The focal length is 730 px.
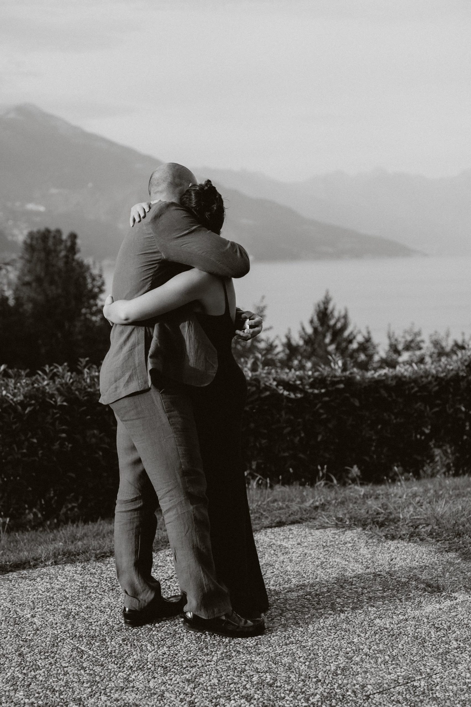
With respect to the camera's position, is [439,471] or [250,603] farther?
[439,471]

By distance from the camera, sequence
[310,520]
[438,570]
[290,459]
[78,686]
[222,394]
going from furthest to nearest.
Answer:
[290,459], [310,520], [438,570], [222,394], [78,686]

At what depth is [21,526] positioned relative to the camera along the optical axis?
5.25 m

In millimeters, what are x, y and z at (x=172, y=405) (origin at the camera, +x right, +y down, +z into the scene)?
(-250, 207, 2926)

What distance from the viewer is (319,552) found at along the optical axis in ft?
13.6

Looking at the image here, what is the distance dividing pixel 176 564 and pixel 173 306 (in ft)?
3.41

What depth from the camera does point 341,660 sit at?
2.77 meters

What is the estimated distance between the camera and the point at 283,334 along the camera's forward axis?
795 inches

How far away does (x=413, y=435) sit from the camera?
6980mm

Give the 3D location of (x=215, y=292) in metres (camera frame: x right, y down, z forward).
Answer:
(-0.08, -0.25, 2.97)

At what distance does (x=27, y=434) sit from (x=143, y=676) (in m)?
2.91

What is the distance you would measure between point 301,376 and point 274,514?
177 cm

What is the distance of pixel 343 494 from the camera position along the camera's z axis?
5523 mm

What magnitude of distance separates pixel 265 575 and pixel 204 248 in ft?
6.10

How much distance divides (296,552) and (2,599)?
1.60 metres

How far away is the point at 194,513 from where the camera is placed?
2.93 metres

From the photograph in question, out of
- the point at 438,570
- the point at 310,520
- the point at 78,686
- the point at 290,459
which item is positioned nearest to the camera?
the point at 78,686

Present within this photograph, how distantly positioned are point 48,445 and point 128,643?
8.61 feet

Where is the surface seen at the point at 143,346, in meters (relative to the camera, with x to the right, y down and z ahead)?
(-0.37, -0.03, 2.92)

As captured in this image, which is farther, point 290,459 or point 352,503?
point 290,459

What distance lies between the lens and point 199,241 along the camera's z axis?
2818 mm

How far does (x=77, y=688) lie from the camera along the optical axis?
2.59 m

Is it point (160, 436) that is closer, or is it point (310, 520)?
point (160, 436)
